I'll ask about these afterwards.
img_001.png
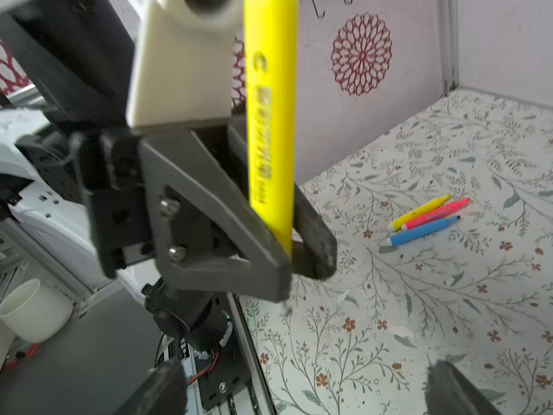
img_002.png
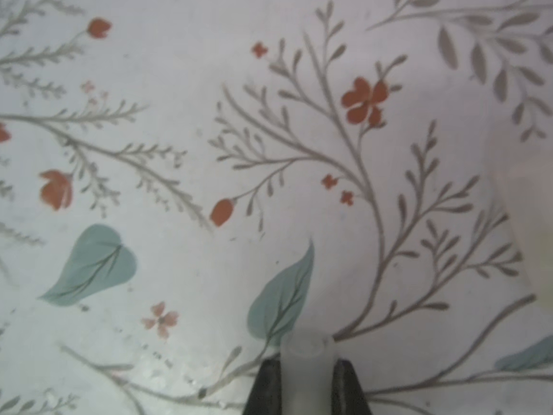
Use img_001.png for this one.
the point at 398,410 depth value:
13.9 inches
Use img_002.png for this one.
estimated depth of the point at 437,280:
3.5 inches
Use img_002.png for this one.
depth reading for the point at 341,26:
3.4 inches
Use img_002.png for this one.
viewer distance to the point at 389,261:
3.6 inches
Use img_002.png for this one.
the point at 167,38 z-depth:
3.7 inches
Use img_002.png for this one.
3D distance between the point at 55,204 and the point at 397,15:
4.5 inches
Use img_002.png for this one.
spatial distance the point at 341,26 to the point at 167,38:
2.0 inches
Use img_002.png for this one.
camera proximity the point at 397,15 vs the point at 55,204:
the point at 397,15
